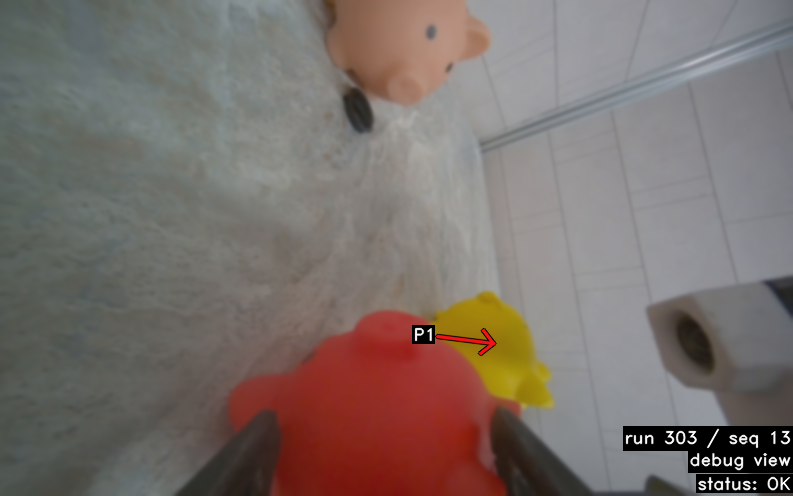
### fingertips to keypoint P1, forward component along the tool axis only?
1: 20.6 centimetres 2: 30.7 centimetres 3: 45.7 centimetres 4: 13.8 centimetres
4

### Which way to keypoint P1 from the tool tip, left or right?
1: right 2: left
1

